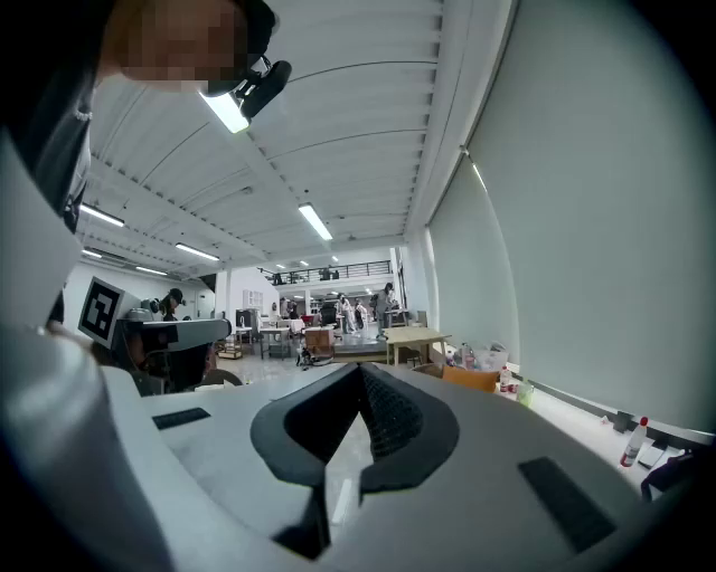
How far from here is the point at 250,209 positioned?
8.015 ft

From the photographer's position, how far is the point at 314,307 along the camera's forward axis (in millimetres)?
5639

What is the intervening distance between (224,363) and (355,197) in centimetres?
462.2

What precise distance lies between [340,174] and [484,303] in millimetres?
2287

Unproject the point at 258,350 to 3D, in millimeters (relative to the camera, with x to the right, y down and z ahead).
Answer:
(-2978, 2092, 4375)

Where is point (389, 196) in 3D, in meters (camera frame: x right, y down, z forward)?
(0.493, -1.368, 2.575)

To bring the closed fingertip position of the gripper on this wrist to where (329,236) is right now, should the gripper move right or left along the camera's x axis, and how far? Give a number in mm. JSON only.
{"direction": "left", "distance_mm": 561}

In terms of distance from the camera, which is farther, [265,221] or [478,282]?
[265,221]

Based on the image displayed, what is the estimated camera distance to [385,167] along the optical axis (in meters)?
1.95

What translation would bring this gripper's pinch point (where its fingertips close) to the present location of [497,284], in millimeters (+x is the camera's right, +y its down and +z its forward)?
(1226, -13, 1152)

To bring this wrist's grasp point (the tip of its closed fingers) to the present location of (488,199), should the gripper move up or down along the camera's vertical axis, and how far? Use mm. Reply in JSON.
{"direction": "up", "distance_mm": 754}

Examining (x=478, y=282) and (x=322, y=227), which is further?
(x=322, y=227)

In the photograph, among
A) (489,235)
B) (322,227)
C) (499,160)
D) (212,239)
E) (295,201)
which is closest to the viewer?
(499,160)

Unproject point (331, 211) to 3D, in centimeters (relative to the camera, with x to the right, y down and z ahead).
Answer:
(-49.7, -121.8, 287.9)

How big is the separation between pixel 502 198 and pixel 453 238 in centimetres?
101.1

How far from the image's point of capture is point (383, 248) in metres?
4.23

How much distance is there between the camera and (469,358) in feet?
4.77

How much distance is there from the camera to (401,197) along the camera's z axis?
8.586ft

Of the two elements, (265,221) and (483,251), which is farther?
(265,221)

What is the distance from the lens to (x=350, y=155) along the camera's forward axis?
1.72 metres

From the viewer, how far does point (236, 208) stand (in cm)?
233.1

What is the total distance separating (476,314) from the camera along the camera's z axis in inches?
64.83

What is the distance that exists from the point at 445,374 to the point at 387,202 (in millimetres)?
2643

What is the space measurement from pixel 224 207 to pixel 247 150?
1432mm

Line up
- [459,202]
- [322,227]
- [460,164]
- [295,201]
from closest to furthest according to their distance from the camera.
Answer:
[460,164], [459,202], [295,201], [322,227]

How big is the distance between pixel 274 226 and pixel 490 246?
3513 mm

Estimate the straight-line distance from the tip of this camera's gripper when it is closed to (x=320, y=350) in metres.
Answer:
4.09
